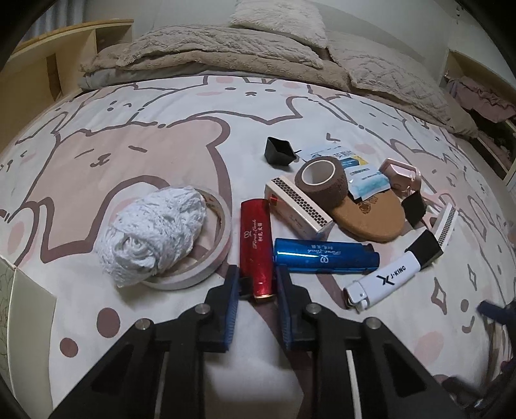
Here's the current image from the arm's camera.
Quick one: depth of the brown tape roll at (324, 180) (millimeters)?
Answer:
144 millimeters
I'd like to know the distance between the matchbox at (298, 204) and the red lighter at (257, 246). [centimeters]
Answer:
4.3 centimeters
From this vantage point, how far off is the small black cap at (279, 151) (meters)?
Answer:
0.186 meters
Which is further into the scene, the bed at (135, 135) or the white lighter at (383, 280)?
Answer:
the bed
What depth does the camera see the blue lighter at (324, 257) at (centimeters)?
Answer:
12.5 centimeters
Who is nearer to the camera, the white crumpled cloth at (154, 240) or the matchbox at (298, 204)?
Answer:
the white crumpled cloth
